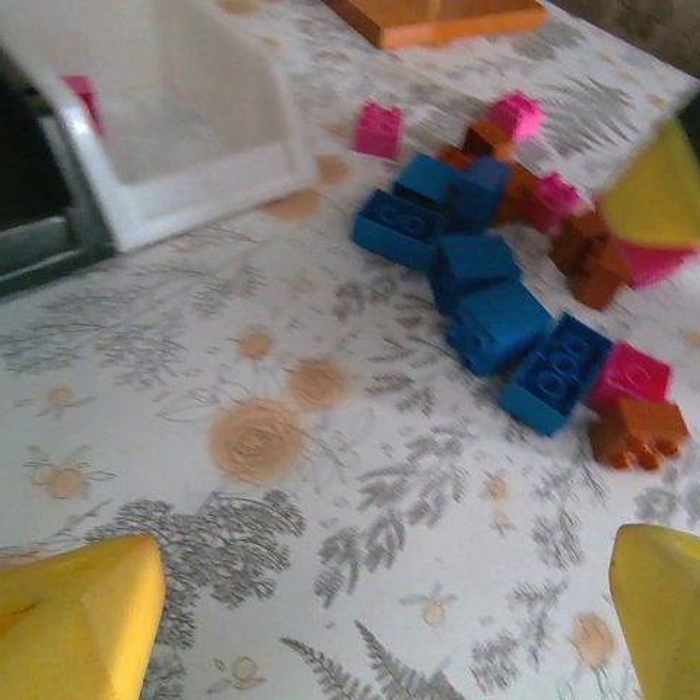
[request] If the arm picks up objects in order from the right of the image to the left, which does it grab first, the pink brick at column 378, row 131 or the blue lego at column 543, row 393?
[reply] The blue lego.
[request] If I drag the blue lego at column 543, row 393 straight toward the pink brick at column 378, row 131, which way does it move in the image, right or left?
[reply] Left.
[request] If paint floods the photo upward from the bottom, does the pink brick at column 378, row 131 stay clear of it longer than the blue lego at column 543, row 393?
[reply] Yes.
